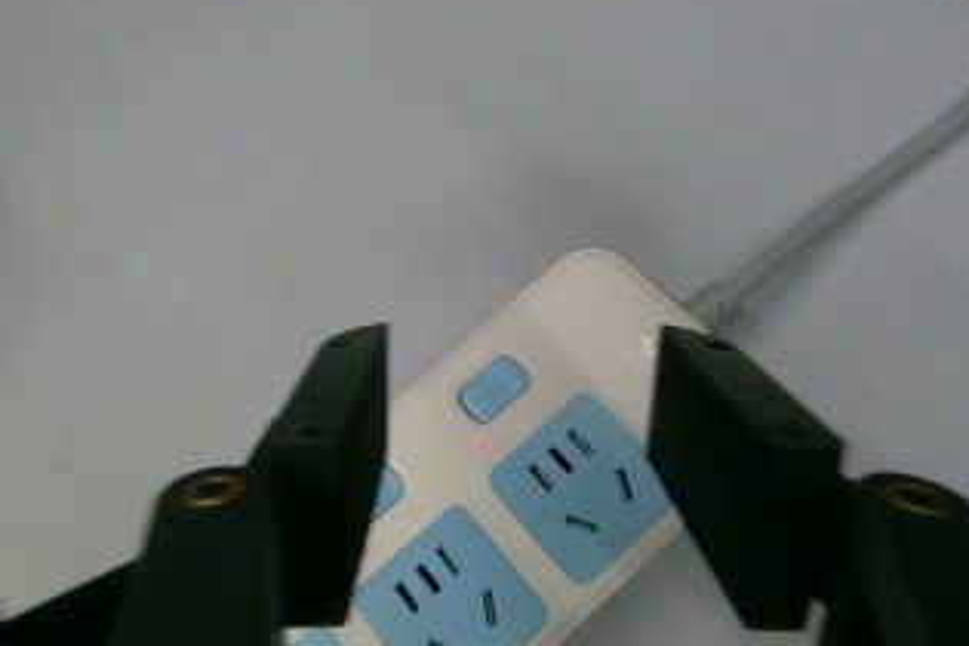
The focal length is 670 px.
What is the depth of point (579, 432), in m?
0.165
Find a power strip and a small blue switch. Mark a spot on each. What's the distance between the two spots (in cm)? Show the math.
Power strip: pixel (524, 518), depth ≈ 15.9 cm
Small blue switch: pixel (502, 379), depth ≈ 17.3 cm
Difference across the image ≈ 3.2 cm
Depth difference = 17.3 − 15.9 = 1.4 cm
Distance = √(difference across the image² + depth difference²) = √(3.2² + 1.4²) = 3.5 cm
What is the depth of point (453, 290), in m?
0.218
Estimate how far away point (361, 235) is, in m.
0.233
